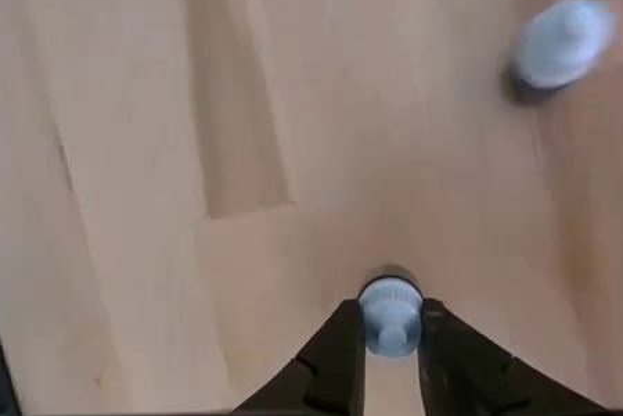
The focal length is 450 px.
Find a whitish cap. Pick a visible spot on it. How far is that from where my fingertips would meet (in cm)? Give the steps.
Where the fingertips would meet: at (392, 319), depth ≈ 10.9 cm
Whitish cap: at (388, 321), depth ≈ 10.1 cm
Ahead = object depth - fingertip depth = 10.1 - 10.9 = -0.8 cm
Right of the fingertips ≈ -0.2 cm
Down from the fingertips ≈ -0.1 cm
Total distance = √(ahead² + right² + down²) = √((-0.8)² + (-0.2)² + (-0.1)²) = 0.8 cm
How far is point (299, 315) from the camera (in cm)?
15.6
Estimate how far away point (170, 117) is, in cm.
15.6
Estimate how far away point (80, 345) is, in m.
0.173
